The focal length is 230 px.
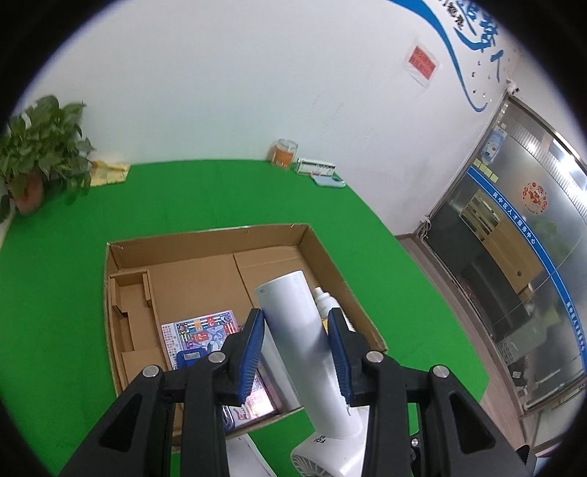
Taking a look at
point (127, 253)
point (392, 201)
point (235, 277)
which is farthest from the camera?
point (392, 201)

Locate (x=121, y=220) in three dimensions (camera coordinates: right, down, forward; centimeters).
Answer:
(-43.3, -8.4, 42.7)

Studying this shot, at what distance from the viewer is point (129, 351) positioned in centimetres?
24.8

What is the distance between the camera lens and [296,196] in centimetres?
74.1

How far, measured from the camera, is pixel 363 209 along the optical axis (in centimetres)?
85.7

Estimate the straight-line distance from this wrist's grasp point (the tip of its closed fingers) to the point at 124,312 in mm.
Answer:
314

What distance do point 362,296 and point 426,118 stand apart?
1.226 meters

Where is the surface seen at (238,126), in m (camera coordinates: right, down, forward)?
(-0.210, -0.458, 0.691)

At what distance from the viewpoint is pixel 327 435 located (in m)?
0.094

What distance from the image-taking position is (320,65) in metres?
0.607

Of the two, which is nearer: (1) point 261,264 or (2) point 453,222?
(1) point 261,264

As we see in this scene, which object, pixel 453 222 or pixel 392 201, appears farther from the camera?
pixel 453 222

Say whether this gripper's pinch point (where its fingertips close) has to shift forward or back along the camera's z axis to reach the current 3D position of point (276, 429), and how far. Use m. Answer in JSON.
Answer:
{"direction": "forward", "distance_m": 0.146}

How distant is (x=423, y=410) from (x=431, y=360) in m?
0.561

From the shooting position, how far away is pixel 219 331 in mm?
321

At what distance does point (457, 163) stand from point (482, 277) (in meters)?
1.232

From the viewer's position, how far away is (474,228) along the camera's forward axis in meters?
1.855

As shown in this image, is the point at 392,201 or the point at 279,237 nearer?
the point at 279,237

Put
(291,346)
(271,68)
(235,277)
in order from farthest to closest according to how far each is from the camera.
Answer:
(271,68) → (235,277) → (291,346)

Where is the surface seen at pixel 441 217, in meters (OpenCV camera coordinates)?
(1.645, -0.434, 2.187)

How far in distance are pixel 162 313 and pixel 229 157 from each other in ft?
2.131

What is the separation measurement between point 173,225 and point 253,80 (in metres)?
0.535

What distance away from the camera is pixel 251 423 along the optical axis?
9.70 inches

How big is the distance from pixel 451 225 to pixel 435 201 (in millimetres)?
343

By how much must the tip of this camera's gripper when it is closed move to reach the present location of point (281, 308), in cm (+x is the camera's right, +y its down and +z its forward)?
(-0.8, -0.9, -2.4)

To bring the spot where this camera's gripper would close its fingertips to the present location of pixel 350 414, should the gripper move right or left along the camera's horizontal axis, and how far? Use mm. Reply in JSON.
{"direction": "right", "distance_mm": 29}

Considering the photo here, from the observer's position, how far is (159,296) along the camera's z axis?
351mm
